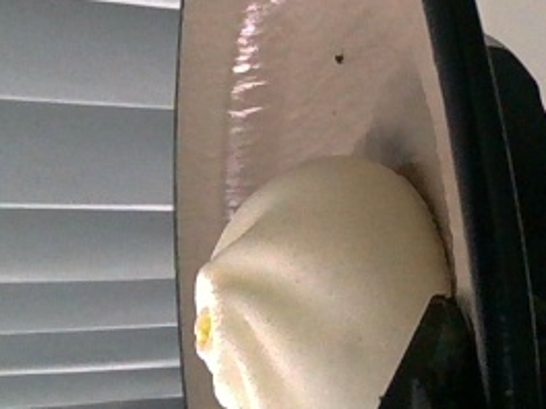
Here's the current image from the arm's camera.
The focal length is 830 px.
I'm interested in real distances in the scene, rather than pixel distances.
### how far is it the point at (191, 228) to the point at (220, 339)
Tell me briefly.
Roughly 0.128 metres.

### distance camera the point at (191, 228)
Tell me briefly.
0.262 metres.

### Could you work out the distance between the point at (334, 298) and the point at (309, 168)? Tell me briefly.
0.030 metres or so.

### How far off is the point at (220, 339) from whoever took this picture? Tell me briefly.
Approximately 0.136 metres.

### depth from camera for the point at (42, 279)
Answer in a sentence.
It's about 0.865 metres away.

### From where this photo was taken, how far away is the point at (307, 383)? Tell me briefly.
Somewhere near 0.126 metres.

